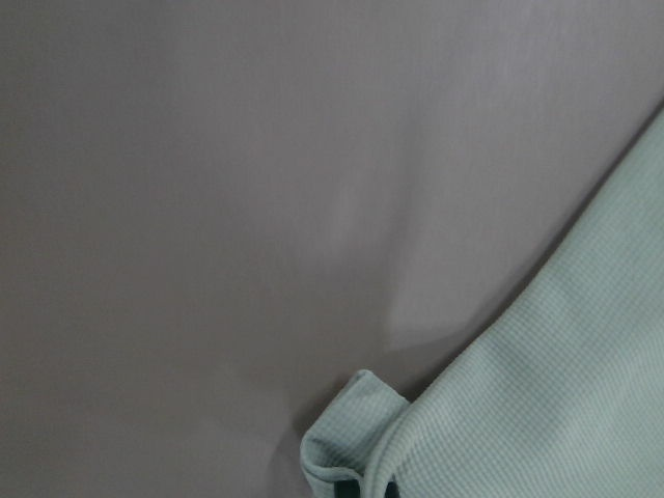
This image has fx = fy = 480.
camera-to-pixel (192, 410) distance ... 16.6 centimeters
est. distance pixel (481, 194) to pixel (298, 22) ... 8.7 centimeters
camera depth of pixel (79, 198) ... 15.7 centimeters
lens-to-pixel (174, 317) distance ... 16.3 centimeters
